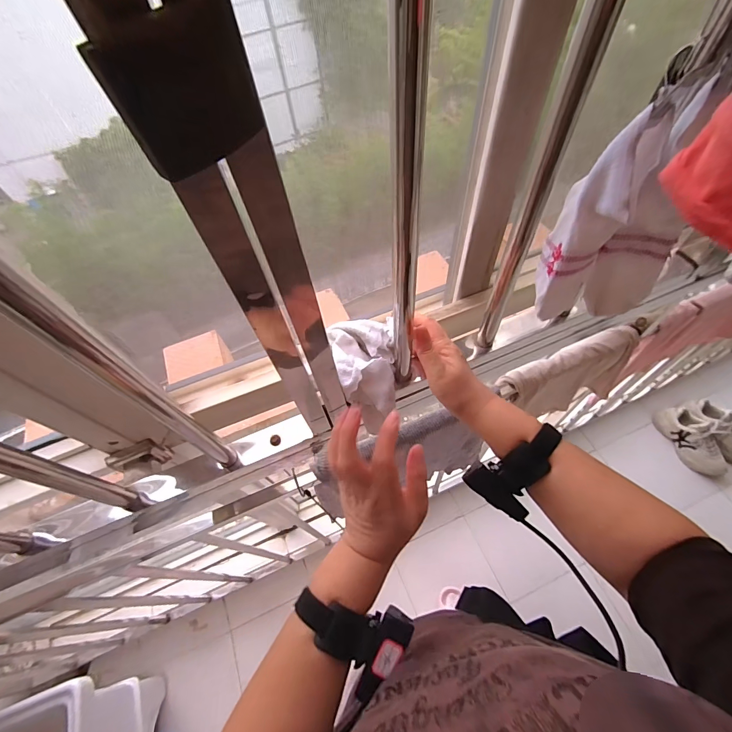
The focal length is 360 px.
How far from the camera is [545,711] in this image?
20.4 centimetres

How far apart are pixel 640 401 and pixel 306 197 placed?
1687mm

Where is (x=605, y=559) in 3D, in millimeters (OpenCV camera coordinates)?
(216, 175, 329)

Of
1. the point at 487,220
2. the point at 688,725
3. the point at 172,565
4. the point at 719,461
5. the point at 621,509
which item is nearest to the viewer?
the point at 688,725

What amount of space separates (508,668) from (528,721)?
3.1cm

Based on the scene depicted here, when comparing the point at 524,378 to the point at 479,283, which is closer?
the point at 479,283

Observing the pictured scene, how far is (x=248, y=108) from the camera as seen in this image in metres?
0.15

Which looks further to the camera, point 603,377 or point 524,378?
point 603,377

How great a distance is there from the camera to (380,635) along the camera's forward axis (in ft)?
1.06

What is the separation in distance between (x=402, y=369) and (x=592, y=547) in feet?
0.85

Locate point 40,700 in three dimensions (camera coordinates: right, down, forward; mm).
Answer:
(-701, 721, 783)

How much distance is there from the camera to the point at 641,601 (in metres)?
0.30

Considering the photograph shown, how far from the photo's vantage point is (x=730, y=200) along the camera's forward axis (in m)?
0.13

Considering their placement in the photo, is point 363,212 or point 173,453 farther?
point 173,453

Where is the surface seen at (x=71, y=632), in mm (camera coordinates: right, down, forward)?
(-944, 856, 1165)

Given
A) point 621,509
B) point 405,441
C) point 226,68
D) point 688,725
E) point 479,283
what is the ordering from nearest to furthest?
point 226,68 < point 688,725 < point 621,509 < point 479,283 < point 405,441

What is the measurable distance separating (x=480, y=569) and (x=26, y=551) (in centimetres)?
128.3

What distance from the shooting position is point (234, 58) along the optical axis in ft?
0.47

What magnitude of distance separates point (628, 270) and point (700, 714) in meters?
0.37

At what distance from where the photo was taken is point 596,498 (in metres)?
0.33

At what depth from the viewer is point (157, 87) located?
131 mm

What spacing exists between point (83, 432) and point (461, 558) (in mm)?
1292

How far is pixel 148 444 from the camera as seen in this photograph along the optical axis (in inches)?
19.50
